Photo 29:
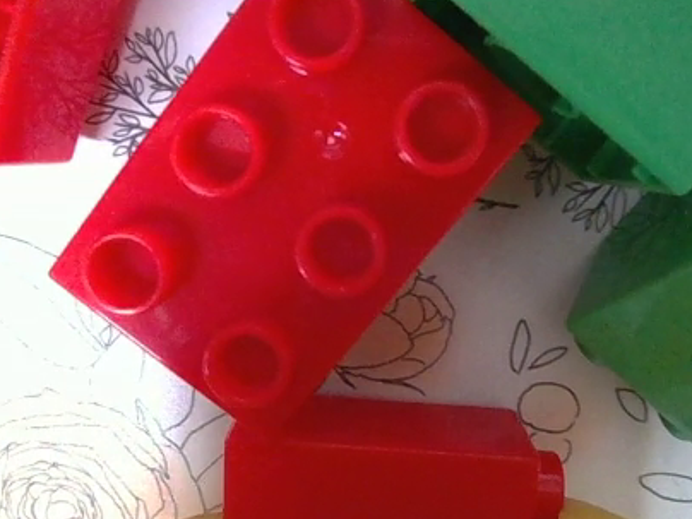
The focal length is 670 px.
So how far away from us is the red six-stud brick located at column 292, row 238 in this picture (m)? 0.073 m
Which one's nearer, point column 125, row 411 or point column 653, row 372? point column 653, row 372
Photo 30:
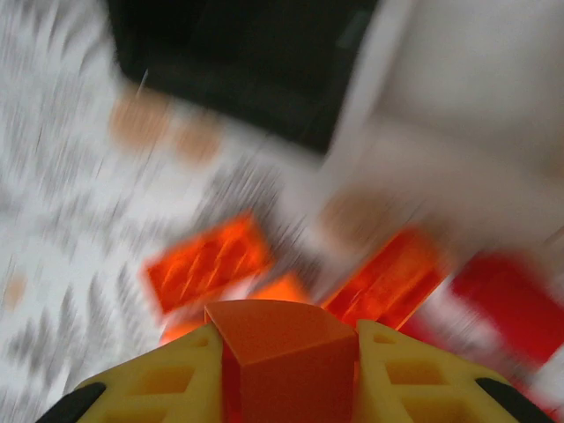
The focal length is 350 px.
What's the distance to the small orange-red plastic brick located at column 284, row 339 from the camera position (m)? 0.079 m
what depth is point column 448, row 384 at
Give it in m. 0.061 m
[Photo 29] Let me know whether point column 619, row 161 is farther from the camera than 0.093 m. nope
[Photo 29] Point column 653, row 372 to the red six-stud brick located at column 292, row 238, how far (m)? 0.045 m
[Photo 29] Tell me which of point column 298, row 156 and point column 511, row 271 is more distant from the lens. point column 511, row 271
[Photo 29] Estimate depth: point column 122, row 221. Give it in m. 0.074 m
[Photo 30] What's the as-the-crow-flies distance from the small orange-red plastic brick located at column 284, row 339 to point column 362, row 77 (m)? 0.169 m
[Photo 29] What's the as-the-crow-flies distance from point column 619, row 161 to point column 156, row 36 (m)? 0.060 m
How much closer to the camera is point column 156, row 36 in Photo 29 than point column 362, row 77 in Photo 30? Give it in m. 0.111 m
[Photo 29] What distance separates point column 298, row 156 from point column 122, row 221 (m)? 0.021 m
